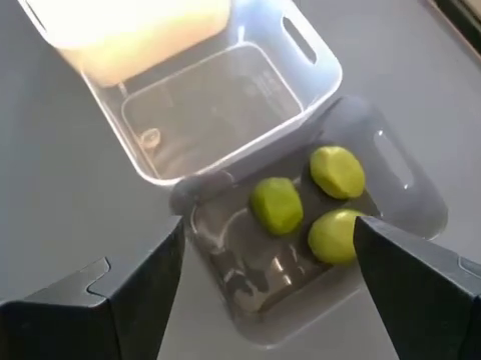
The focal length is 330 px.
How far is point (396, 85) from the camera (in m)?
0.39
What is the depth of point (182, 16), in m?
0.30
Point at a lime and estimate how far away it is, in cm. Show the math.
Position in the image: (336, 168)
Edge pixels: (311, 172), (363, 172)
Size in pixels = 363 − 311 = 52 px
Physical size ≈ 4.9 cm
Distance from the camera = focal length × physical size / size in pixels = 330 × 4.9 / 52 = 31.1 cm
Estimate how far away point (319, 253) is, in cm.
29.7
